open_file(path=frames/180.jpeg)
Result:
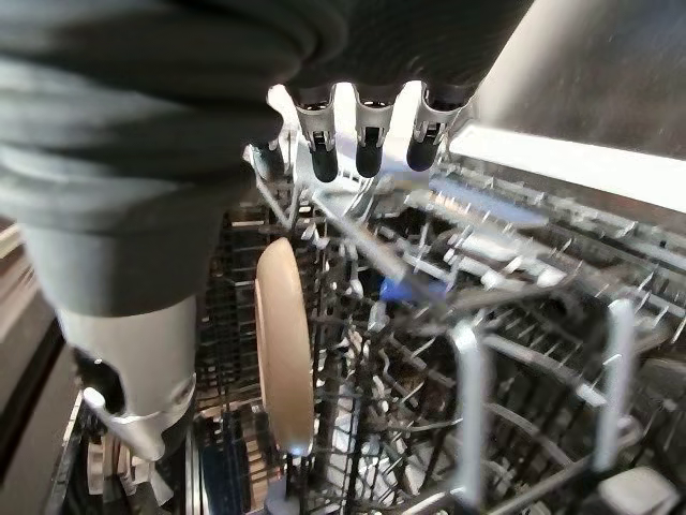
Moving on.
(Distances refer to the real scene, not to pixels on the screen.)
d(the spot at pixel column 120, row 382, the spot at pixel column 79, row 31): 2.4 inches
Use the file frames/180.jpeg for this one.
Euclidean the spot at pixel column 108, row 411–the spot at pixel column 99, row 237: 1.9 inches
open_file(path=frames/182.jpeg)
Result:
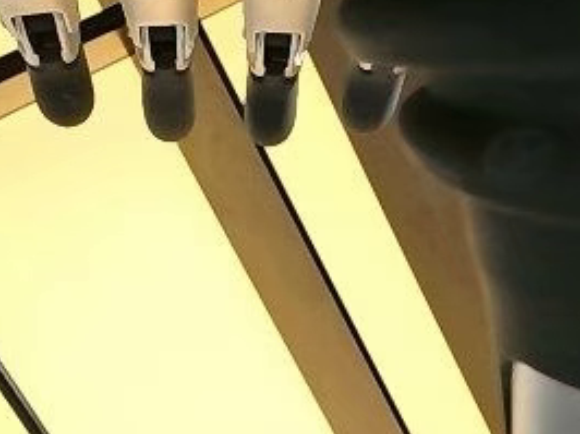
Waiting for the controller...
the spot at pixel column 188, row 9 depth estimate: 6.0 inches
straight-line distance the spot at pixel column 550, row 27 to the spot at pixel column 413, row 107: 0.6 inches
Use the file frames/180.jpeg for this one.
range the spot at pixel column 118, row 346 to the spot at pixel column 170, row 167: 1.5 inches
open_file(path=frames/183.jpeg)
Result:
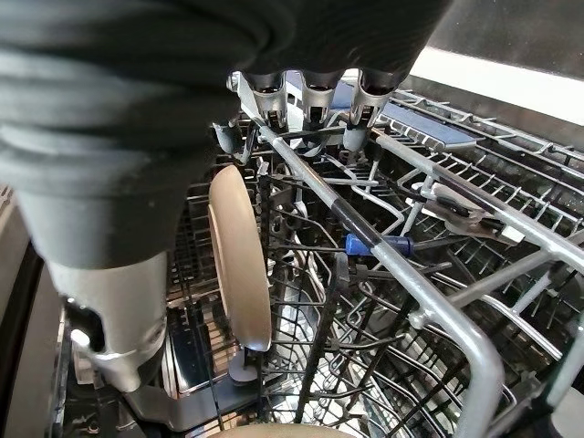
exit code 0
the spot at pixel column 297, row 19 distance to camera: 2.5 inches
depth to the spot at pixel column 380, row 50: 2.9 inches
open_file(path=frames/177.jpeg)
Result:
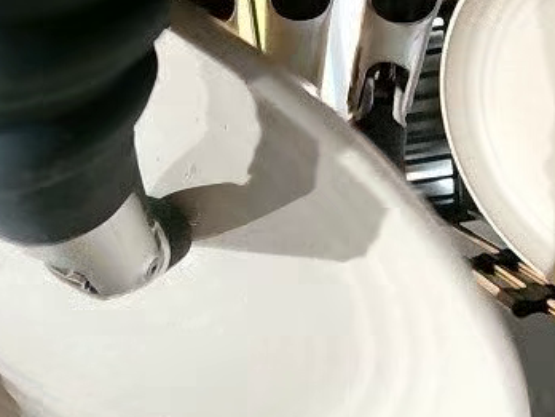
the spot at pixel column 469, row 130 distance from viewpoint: 13.7 inches
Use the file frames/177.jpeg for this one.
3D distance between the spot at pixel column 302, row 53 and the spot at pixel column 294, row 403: 3.9 inches
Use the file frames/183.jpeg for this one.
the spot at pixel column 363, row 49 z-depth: 2.8 inches
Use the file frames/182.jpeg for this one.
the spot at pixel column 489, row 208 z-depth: 2.5 inches
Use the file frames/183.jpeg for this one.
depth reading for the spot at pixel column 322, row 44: 2.6 inches
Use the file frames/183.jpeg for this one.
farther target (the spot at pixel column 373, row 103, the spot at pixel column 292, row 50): The spot at pixel column 373, row 103
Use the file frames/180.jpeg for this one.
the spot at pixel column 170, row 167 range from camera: 1.8 inches
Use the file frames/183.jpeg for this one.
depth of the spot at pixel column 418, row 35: 2.9 inches
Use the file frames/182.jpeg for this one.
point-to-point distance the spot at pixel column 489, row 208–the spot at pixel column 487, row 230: 0.1 inches
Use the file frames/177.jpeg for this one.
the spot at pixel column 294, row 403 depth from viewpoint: 5.7 inches
